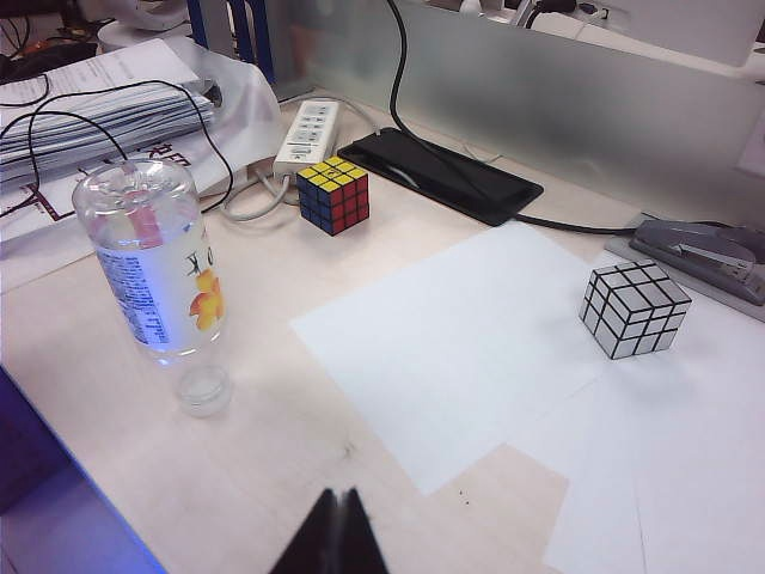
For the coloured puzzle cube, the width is 0.087 metres.
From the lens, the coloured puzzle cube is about 0.581 metres away.
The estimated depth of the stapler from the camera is 0.540 metres.
